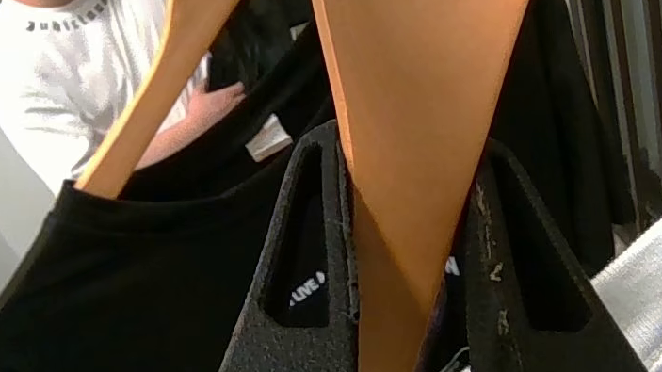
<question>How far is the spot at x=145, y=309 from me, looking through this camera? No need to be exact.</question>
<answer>342 mm.</answer>
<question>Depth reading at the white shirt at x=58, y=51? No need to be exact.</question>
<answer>1187 mm.</answer>
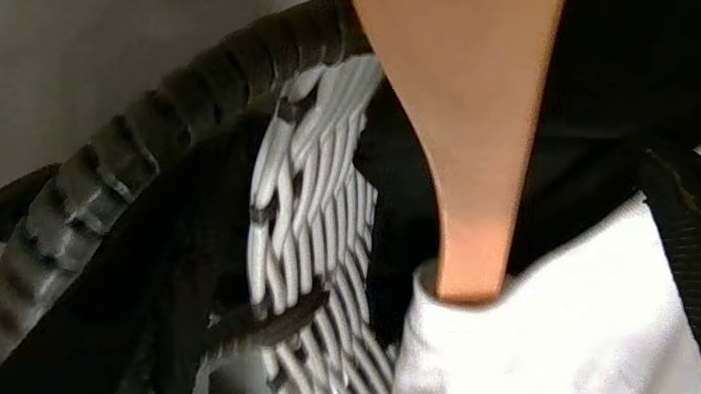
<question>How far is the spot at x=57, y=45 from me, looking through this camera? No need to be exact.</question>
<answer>569 mm.</answer>
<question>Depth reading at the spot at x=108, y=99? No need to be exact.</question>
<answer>586 mm.</answer>
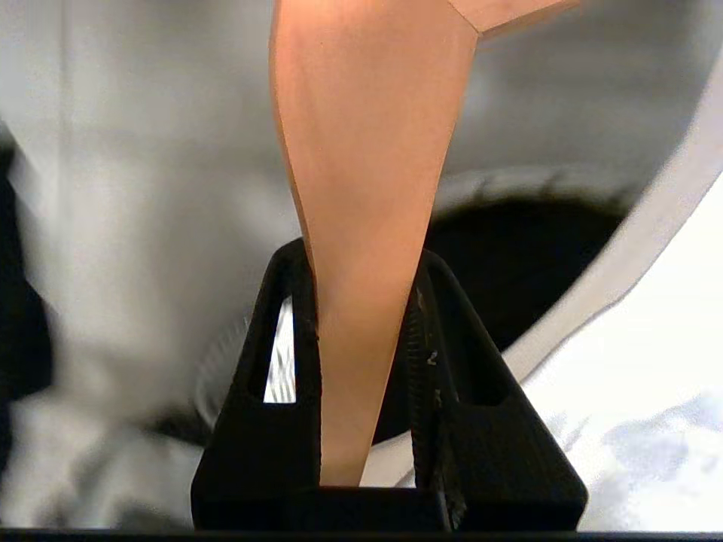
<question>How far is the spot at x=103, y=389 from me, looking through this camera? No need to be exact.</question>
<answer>824 mm.</answer>
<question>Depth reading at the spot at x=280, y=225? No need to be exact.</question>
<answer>711 mm.</answer>
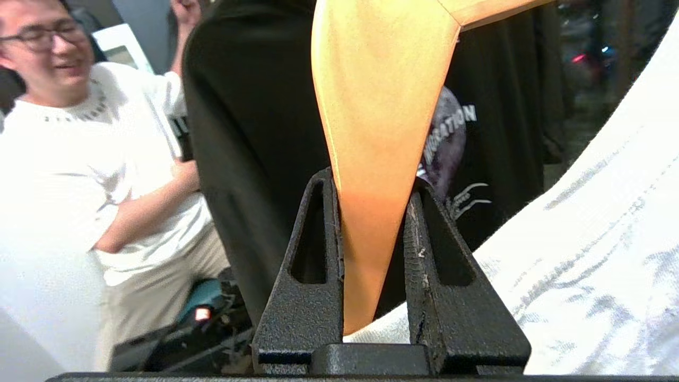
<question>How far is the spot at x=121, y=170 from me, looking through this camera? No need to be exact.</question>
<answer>988 mm.</answer>
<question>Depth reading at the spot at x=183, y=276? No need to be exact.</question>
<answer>1078 mm.</answer>
